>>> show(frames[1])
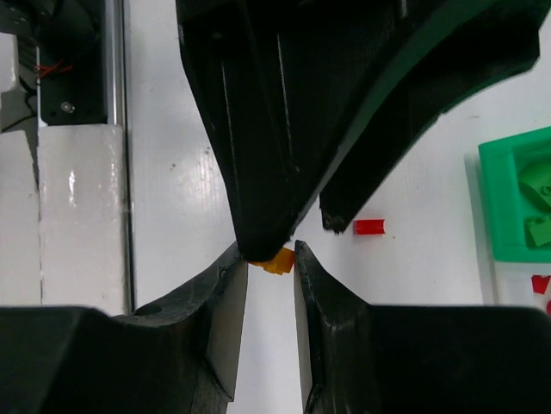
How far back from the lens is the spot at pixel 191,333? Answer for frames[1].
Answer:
Roughly 6.3 cm.
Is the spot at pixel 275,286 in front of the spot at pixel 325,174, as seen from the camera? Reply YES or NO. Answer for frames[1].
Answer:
NO.
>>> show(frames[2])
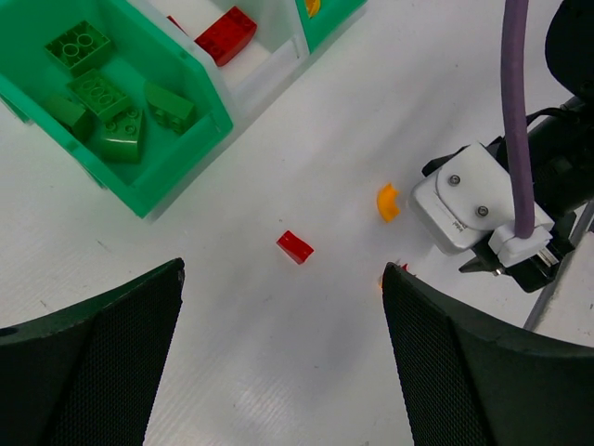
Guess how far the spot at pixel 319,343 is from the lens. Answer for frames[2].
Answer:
Roughly 34.3 cm.
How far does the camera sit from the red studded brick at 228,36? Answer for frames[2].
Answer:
Roughly 36.9 cm.
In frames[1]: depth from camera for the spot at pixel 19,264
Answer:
Roughly 36.9 cm.
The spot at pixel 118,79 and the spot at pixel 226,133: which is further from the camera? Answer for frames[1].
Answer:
The spot at pixel 118,79.
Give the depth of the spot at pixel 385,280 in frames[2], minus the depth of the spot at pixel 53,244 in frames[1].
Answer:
-21.8 cm.
